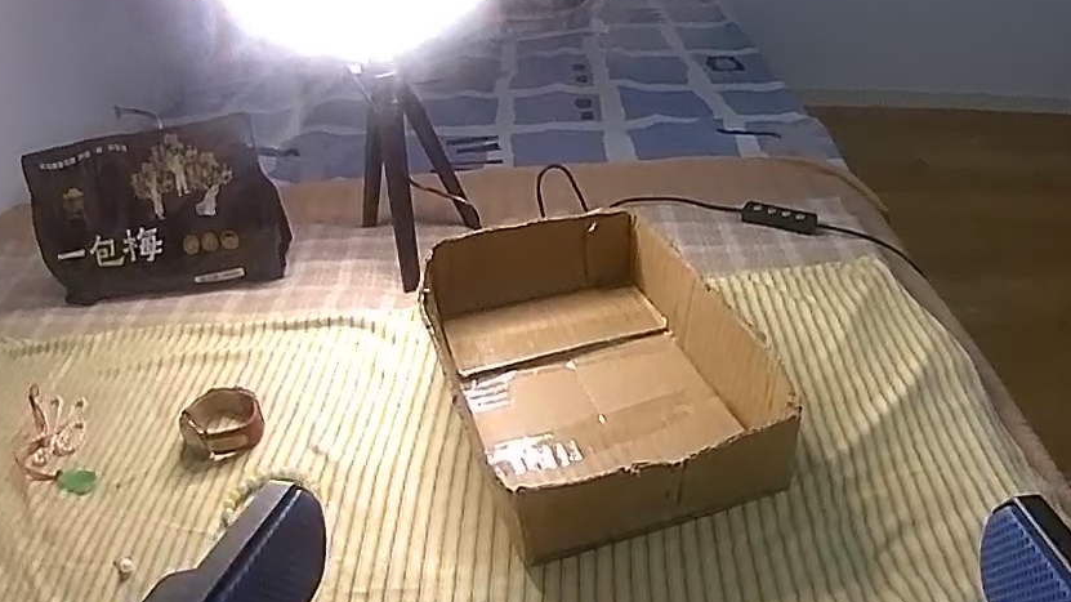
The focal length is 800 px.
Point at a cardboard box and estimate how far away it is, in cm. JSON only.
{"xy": [623, 406], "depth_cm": 50.8}
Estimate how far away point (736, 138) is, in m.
0.975
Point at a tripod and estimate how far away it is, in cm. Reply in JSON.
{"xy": [393, 103], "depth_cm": 62.8}
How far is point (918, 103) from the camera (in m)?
2.090
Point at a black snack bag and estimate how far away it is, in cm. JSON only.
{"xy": [178, 208], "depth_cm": 60.0}
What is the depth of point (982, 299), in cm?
127.1
